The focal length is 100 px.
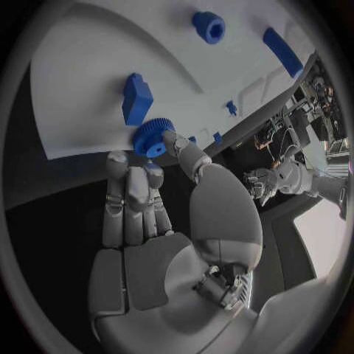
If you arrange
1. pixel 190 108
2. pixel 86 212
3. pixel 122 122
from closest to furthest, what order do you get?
pixel 122 122 < pixel 190 108 < pixel 86 212

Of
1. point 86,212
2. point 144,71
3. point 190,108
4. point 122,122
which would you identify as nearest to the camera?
point 144,71

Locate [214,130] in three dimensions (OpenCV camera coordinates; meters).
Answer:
(0.103, -0.094, 0.233)

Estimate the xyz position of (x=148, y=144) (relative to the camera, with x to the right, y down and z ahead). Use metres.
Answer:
(-0.033, -0.033, 0.121)

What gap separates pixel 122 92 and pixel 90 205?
1.430 ft

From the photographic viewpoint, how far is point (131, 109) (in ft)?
0.172

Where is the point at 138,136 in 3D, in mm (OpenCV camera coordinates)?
(-42, -39, 113)

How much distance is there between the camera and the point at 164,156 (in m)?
0.248

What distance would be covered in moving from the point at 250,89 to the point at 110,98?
0.630 feet

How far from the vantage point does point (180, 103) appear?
4.16 inches

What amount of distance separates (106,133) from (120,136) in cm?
1.8

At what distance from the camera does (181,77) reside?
0.245 ft

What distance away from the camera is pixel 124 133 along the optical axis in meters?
0.106

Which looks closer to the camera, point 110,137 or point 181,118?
point 110,137

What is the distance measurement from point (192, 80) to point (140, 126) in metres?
0.072

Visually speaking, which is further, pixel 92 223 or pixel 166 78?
pixel 92 223

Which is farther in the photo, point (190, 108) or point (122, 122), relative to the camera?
point (190, 108)

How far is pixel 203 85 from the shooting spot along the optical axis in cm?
7.6

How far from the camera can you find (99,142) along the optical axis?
9.3cm

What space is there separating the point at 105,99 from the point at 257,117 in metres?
0.481

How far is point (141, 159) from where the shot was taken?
7.88 inches

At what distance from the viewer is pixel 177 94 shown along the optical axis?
9.2 cm

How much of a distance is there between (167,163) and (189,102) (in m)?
0.228
